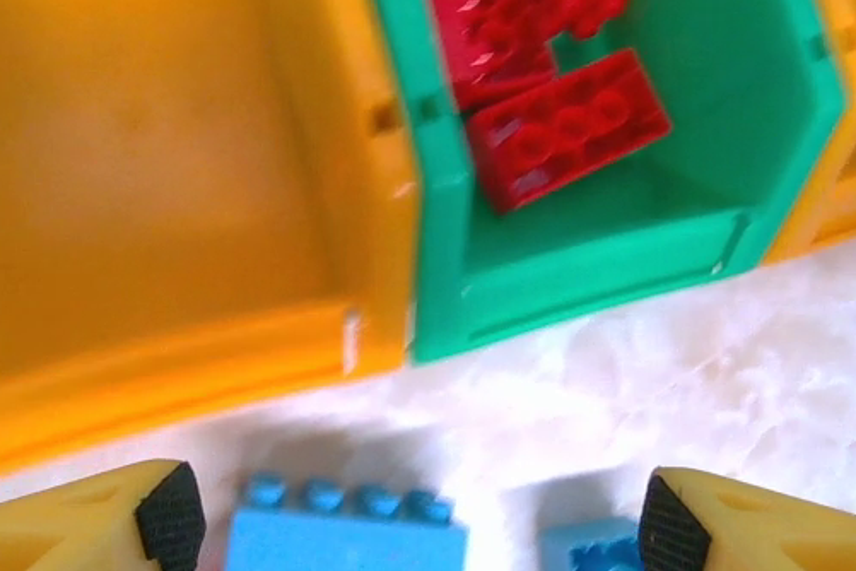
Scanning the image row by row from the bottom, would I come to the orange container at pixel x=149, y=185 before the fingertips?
No.
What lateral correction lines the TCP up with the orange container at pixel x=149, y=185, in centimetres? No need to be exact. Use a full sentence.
The off-center distance of the orange container at pixel x=149, y=185 from the gripper centerline is 8 centimetres to the left.
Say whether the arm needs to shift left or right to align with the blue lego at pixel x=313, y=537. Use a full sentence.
In this image, the blue lego at pixel x=313, y=537 sits on the gripper's left.
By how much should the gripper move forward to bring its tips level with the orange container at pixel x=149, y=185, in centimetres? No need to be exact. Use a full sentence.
The along-axis distance from the fingertips to the orange container at pixel x=149, y=185 works out to 12 centimetres.
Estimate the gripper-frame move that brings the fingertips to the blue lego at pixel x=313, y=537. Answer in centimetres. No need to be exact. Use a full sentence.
The TCP reaches the blue lego at pixel x=313, y=537 after a tool-frame translation of 3 centimetres to the left, 7 centimetres down and 5 centimetres forward.
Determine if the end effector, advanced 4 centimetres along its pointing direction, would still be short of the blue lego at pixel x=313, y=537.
yes
